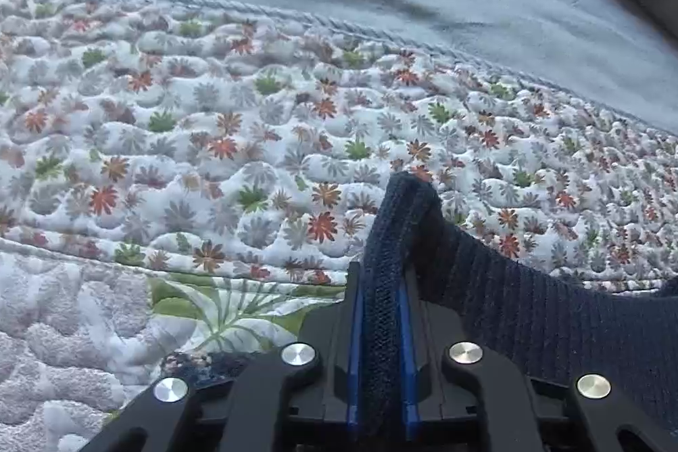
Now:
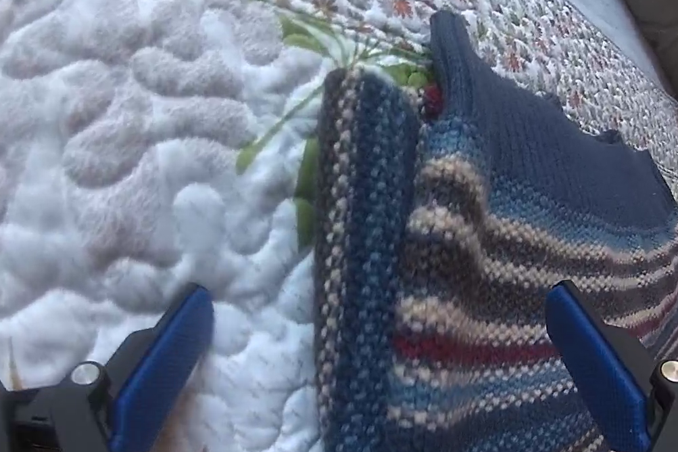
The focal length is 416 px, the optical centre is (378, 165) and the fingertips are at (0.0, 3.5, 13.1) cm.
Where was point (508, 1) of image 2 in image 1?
[514, 154]
